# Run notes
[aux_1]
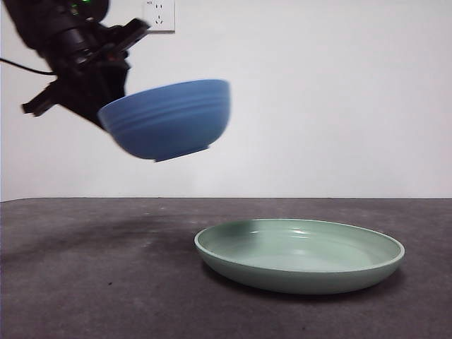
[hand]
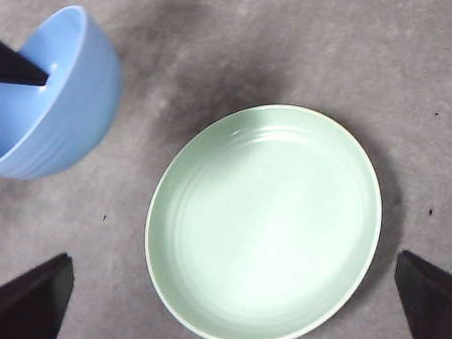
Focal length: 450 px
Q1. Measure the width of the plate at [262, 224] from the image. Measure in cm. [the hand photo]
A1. 19.4 cm

